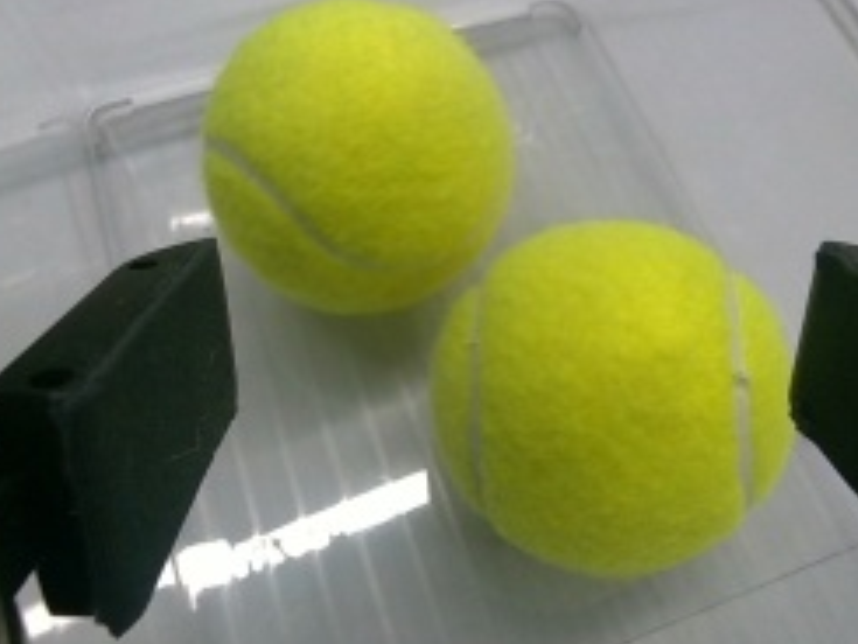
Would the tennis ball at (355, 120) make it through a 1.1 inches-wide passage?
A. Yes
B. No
B. No

